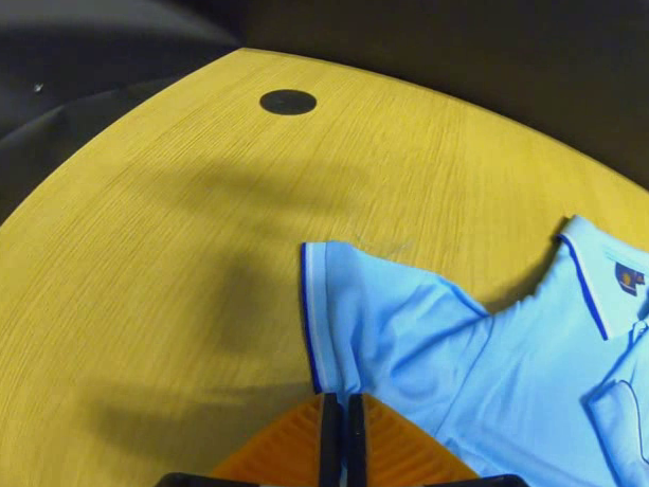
Say which is nearer to the lens: point x=169, y=94 or point x=398, y=370.
[A] point x=169, y=94
[B] point x=398, y=370
[B] point x=398, y=370

How much distance separates the camera from point x=79, y=92?
[A] 14.3 cm
[B] 34.6 cm
[C] 9.2 cm
[D] 22.2 cm
[B] 34.6 cm

Is the separation between point x=578, y=348 and the camera under 38 cm?
[A] No
[B] Yes
[B] Yes

